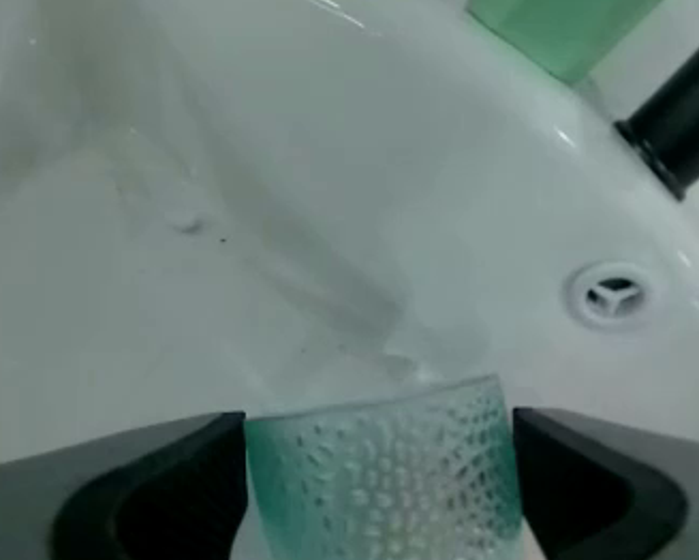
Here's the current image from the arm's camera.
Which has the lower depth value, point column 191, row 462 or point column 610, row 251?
Point column 191, row 462.
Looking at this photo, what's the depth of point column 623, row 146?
8.9 centimeters.
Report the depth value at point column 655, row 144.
8.6 centimeters.
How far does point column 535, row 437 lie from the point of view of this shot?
7.0 centimeters.
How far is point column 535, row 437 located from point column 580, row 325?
5.8 centimeters.
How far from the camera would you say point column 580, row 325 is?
10.4 centimeters.
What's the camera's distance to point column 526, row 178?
8.7 centimeters.
